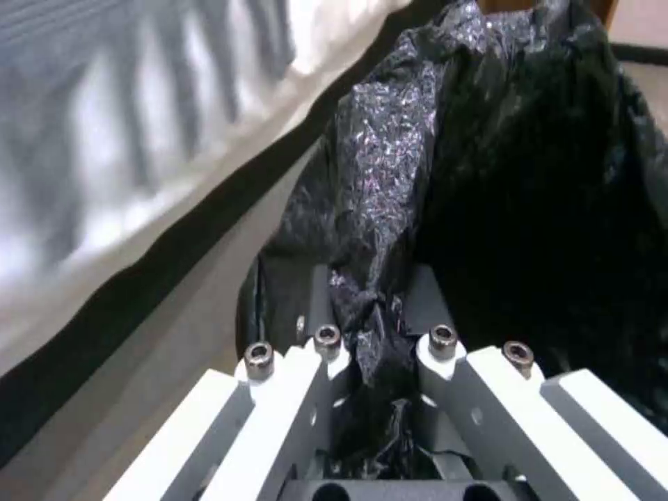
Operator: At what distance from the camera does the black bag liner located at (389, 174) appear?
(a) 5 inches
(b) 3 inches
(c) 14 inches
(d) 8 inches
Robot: (a)
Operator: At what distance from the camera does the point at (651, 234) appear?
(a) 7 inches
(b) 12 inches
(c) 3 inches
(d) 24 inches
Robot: (a)
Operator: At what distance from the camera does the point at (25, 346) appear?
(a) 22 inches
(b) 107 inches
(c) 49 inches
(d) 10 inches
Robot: (d)
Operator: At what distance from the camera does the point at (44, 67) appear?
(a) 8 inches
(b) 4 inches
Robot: (a)
